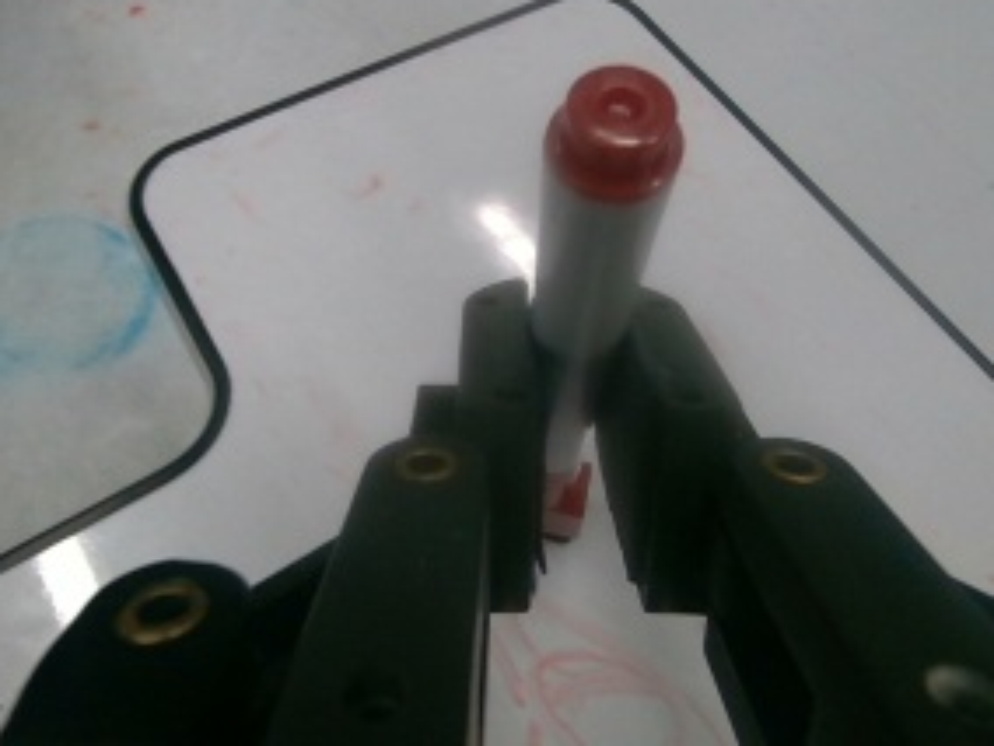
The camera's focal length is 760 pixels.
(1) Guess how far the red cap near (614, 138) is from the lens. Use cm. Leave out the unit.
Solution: 6.7
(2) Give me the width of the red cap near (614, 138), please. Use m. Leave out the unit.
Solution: 0.012
